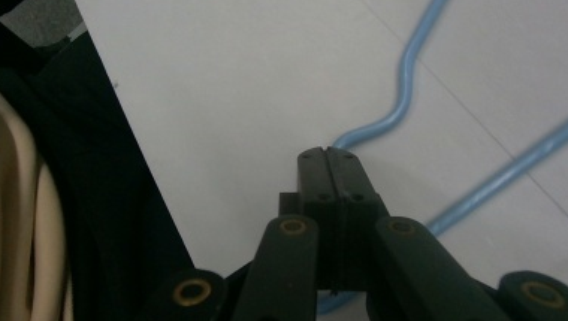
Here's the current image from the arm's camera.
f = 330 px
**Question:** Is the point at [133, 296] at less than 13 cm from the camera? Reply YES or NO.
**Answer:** NO

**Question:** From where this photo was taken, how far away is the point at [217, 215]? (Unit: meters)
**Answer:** The camera is 0.123 m from the point at [217, 215].

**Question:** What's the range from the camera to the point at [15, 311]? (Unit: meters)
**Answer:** The depth is 0.216 m.

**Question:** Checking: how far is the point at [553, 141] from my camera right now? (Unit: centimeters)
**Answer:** Its depth is about 9.2 cm.

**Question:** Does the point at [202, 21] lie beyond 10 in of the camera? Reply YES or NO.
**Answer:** NO

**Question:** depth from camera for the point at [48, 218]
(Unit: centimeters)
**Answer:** It's about 23.7 cm away.

